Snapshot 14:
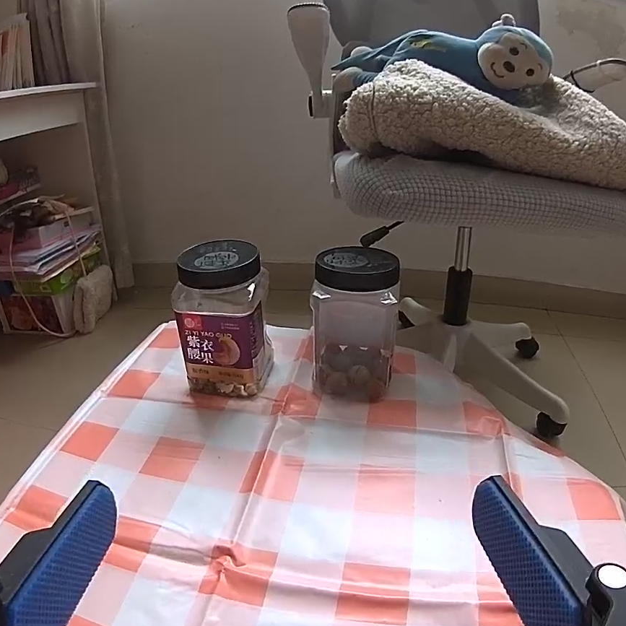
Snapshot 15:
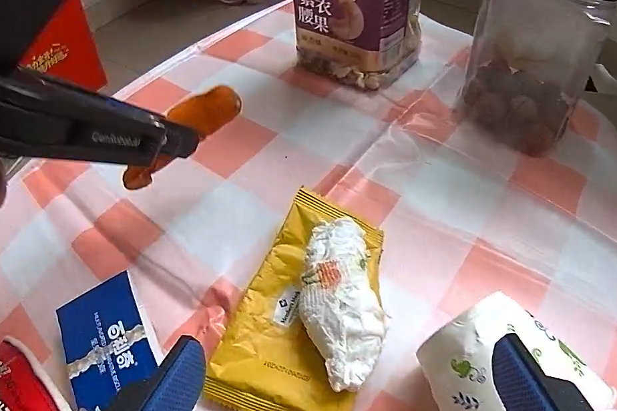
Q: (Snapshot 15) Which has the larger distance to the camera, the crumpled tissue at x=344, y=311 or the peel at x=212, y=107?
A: the peel
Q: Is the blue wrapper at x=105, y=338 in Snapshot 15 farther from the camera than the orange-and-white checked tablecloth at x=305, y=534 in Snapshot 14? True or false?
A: false
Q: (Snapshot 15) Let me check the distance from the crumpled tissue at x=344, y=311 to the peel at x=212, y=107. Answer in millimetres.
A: 141 millimeters
